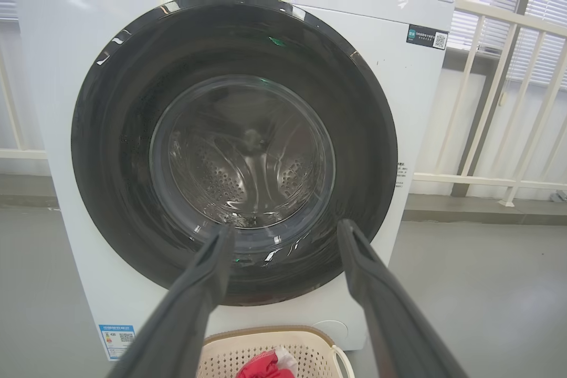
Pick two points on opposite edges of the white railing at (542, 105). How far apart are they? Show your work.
Real size ≈ 83.5 cm
Opposite edges: (523, 187), (562, 26)
Apparent size = √((562 - 523)² + (187 - 26)²) = 166 px
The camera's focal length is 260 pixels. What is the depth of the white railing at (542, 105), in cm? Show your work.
Depth = focal length · real size / apparent size = 260 · 83.5 / 166 = 130.8 cm
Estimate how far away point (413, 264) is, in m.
1.01
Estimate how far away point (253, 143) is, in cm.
43.8
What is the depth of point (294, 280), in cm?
45.8
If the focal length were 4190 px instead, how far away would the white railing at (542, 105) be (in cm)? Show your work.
Depth = focal length · real size / apparent size = 4190 · 83.5 / 166 = 2107.6 cm
